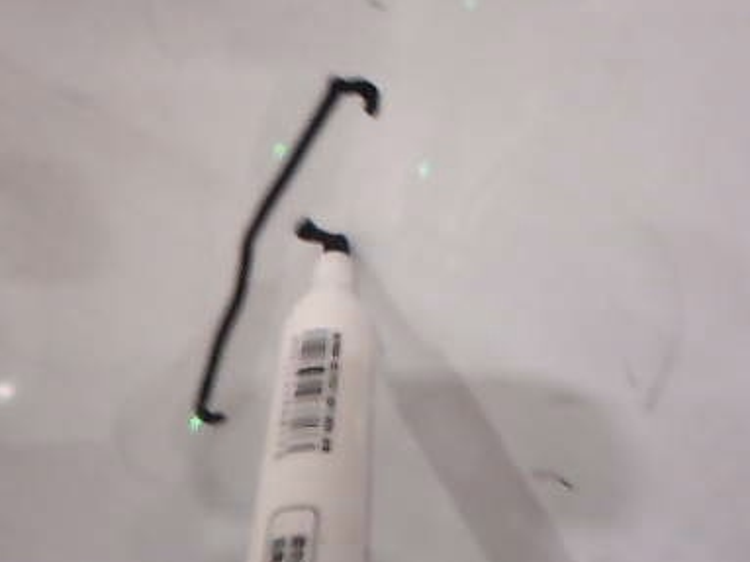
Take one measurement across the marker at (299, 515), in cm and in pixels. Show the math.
True size ≈ 1.4 cm
Edge pixels: (255, 512), (368, 522)
Size in pixels = √((368 − 255)² + (522 − 512)²) = 113 px
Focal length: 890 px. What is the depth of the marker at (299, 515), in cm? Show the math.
Depth = focal length × true size / size in pixels = 890 × 1.4 / 113 = 11.0 cm
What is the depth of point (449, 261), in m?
0.157
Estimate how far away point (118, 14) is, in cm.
16.5
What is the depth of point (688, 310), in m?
0.146
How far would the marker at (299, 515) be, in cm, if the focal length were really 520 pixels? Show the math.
Depth = focal length × true size / size in pixels = 520 × 1.4 / 113 = 6.4 cm
